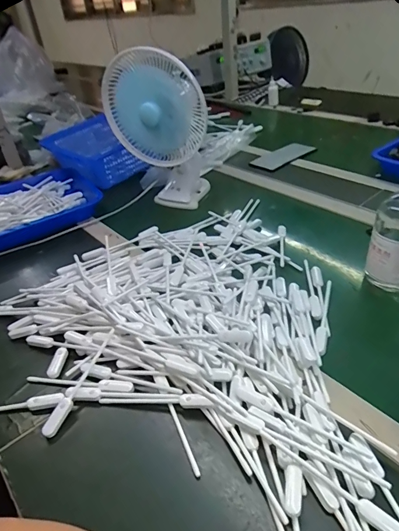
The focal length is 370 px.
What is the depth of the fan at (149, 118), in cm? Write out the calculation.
Edge pixels: (118, 53), (205, 195)
Actual span: about 34.9 cm
Apparent span = sqrt((205 - 118)^2 + (195 - 53)^2) = 167 px
Depth = focal length * actual span / apparent span = 370 * 34.9 / 167 = 77.3 cm
